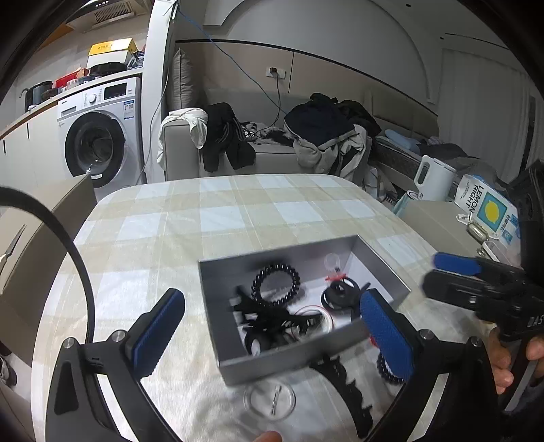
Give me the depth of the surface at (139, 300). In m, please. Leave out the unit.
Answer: 0.196
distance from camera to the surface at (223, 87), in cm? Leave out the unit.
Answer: 136.9
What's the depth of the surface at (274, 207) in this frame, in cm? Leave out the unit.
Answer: 39.8
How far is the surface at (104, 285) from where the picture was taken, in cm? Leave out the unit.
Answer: 19.7
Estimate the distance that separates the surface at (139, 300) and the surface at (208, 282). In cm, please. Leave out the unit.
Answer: 9.7
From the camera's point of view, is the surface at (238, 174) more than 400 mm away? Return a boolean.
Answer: true
